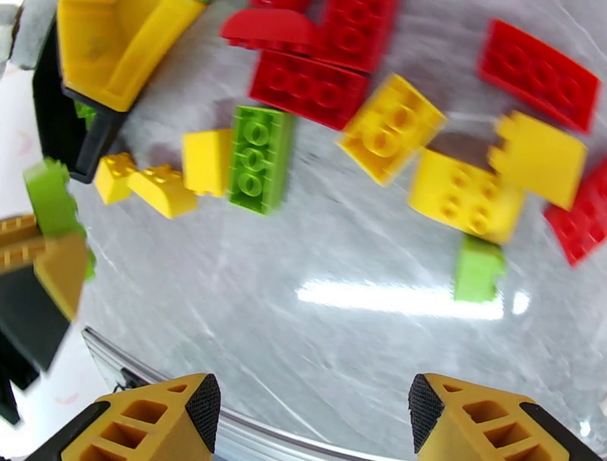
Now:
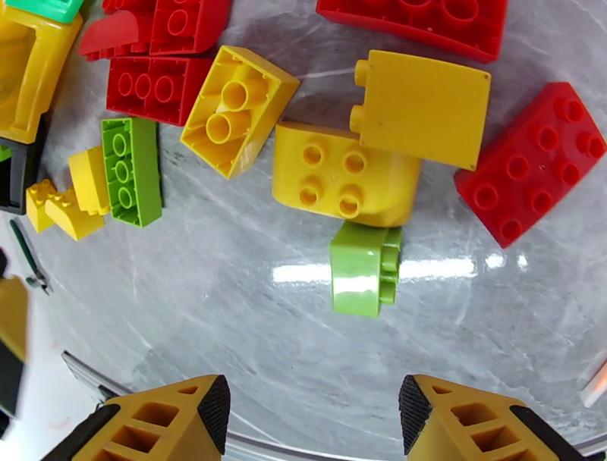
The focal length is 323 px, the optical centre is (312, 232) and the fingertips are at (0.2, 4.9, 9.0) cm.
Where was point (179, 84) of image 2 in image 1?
[342, 94]
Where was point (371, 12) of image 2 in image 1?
[512, 81]
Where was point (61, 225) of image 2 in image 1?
[149, 200]
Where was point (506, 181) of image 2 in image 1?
[581, 220]
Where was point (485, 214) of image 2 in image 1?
[565, 241]
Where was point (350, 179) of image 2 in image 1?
[483, 203]
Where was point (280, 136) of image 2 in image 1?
[427, 160]
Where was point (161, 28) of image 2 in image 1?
[328, 38]
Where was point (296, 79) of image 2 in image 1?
[445, 117]
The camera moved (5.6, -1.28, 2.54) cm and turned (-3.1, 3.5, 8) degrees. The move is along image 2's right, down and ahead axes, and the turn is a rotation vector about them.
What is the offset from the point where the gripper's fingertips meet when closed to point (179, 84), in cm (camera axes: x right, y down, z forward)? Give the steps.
Match in image 1: (342, 94)
Lens distortion: too large to triangulate
Depth by eye ≈ 12.4 cm
Right of the camera ≈ -6.0 cm
Down from the camera ≈ -6.7 cm
Offset = (right, down, depth) - fingertips = (-6.0, -6.7, 12.4) - (0.2, 4.9, 9.0) = (-6.2, -11.6, 3.4) cm
Between the fingers? no
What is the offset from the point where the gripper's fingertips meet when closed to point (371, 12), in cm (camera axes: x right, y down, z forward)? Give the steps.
Match in image 1: (512, 81)
Lens distortion: too large to triangulate
Depth by eye ≈ 8.8 cm
Right of the camera ≈ 2.0 cm
Down from the camera ≈ -7.5 cm
Offset = (right, down, depth) - fingertips = (2.0, -7.5, 8.8) - (0.2, 4.9, 9.0) = (1.8, -12.4, -0.2) cm
Between the fingers? no
